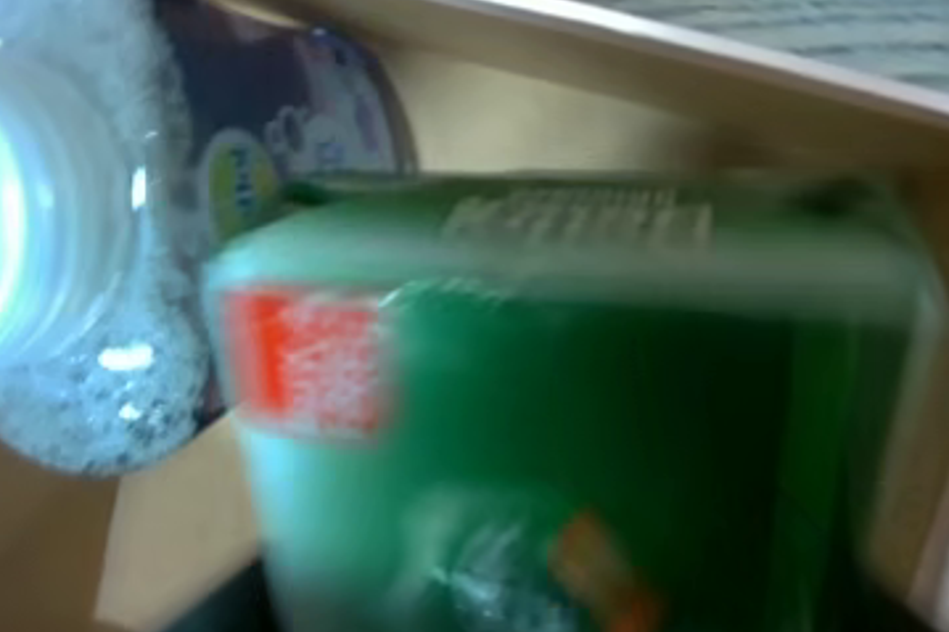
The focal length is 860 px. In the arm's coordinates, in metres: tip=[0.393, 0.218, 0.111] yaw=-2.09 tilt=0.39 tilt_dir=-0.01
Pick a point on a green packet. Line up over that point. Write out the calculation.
Green packet: at (574, 466)
Spot straight below the gripper: (537, 591)
Offset right in the image ≈ 0.009 m
Offset up in the image ≈ 0.025 m
Image right, in the arm's axes = (cos(yaw), sin(yaw)) = (cos(-2.09), sin(-2.09)) = (-0.496, -0.868)
Image up, in the arm's axes = (-sin(yaw), cos(yaw)) = (0.868, -0.496)
Move = offset right × image right + offset up × image up = 0.009 × (-0.496, -0.868) + 0.025 × (0.868, -0.496) = (0.017, -0.020) m
Goal = tip + move = (0.393, 0.218) + (0.017, -0.020) = (0.410, 0.198) m
Length of the move = √(0.017² + (-0.020)²) = 0.026 m
Lined up to begin with (within 0.02 m)? 0.026 ≥ 0.02, so no
